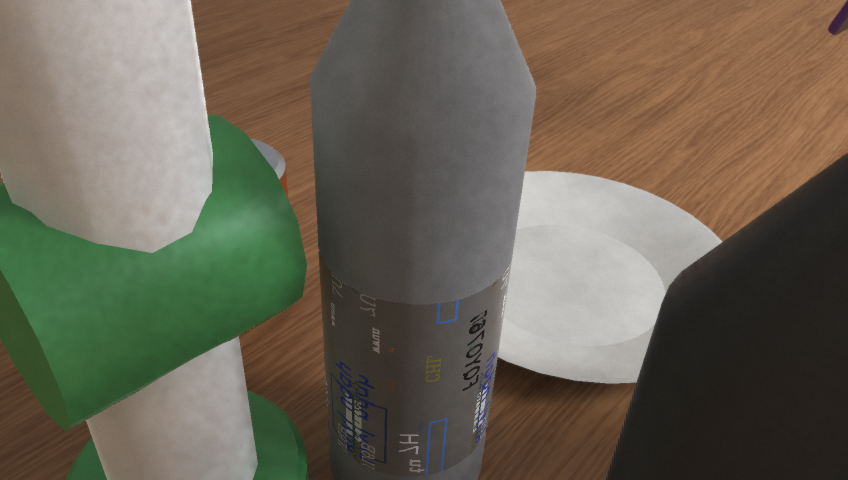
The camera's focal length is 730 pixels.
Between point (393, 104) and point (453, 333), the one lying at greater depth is point (453, 333).
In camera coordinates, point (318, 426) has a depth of 43.7 cm.
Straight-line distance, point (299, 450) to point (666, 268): 32.4 cm.
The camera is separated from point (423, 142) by 25.2 cm.
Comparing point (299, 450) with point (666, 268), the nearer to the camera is point (299, 450).
